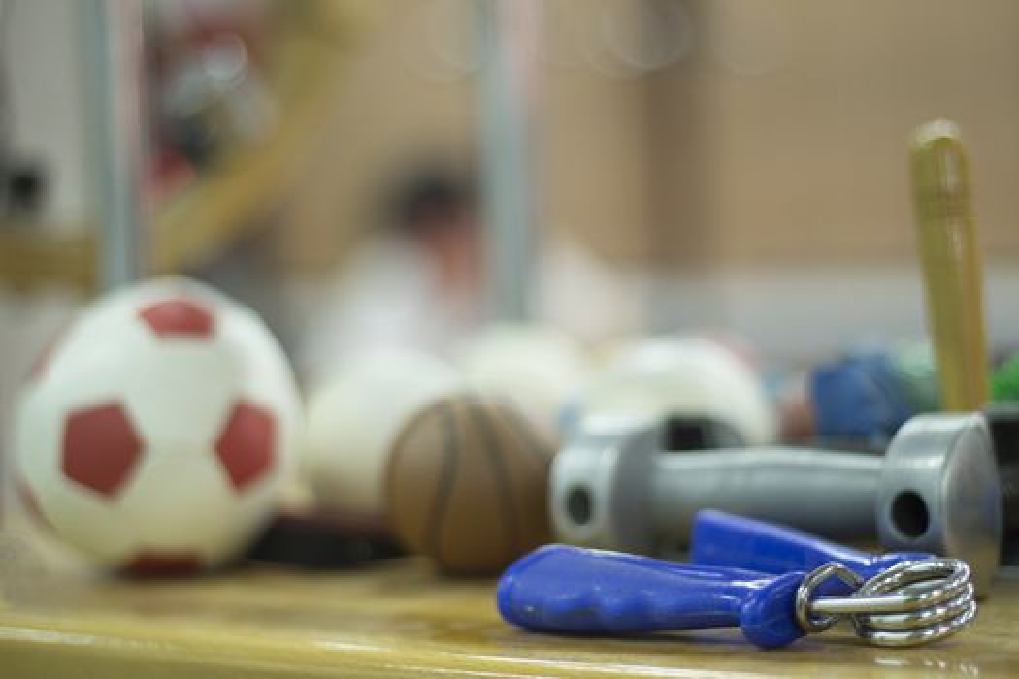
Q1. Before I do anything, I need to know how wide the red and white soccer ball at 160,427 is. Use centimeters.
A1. 12.3 cm wide.

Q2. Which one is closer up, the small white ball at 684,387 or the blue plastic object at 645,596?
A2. The blue plastic object is closer to the camera.

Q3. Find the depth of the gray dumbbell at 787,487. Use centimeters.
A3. Estimated at 87.0 cm.

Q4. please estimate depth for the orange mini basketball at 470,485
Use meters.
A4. The orange mini basketball at 470,485 sits about 0.939 m away.

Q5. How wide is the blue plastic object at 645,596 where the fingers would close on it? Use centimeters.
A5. 2.5 cm or so.

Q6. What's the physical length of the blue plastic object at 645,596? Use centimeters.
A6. My estimate is 9.8 cm.

